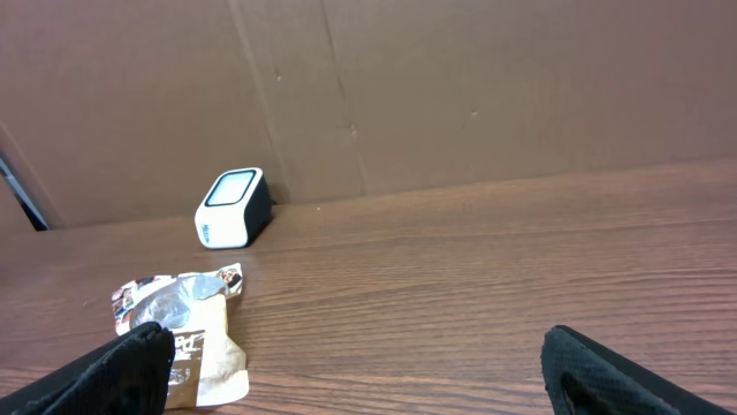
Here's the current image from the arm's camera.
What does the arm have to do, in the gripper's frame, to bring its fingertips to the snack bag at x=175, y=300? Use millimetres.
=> Left: 203 mm, down: 184 mm and forward: 244 mm.
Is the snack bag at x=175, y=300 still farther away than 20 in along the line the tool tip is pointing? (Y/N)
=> N.
